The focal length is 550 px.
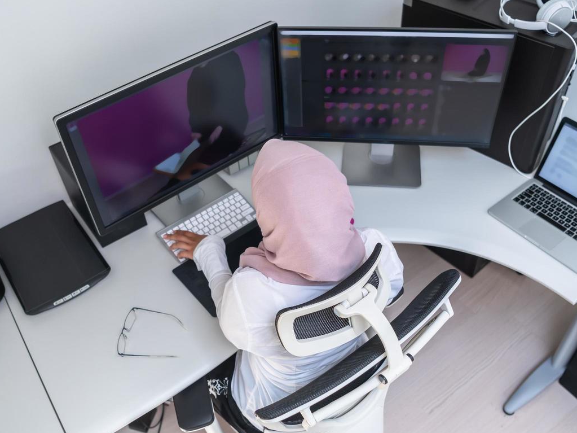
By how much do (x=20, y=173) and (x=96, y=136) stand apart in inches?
17.2

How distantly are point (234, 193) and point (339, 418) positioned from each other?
0.76 m

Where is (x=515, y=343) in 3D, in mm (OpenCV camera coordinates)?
(848, 476, 2096)

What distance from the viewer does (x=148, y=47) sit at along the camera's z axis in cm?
162

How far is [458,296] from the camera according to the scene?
2.24 meters

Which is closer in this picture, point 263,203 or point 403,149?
point 263,203

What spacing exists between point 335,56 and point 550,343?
1373 mm

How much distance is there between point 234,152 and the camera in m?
1.62

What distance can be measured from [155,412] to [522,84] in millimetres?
1603

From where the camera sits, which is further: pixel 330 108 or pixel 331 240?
pixel 330 108

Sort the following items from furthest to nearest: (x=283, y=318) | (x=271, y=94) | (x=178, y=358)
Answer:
(x=271, y=94) → (x=178, y=358) → (x=283, y=318)

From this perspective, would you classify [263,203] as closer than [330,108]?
Yes

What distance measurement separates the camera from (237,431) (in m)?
1.45

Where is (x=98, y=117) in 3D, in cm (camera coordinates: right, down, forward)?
(-43, -23, 126)

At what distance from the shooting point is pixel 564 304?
220cm

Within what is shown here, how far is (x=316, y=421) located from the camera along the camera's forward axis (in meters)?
1.09

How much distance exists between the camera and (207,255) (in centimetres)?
140

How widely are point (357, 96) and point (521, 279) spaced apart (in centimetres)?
118

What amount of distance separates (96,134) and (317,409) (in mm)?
800

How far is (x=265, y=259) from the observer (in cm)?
121

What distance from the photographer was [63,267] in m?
1.46

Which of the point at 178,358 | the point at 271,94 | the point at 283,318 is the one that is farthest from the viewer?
the point at 271,94

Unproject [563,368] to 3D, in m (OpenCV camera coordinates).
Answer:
(0.96, 0.53, 1.96)
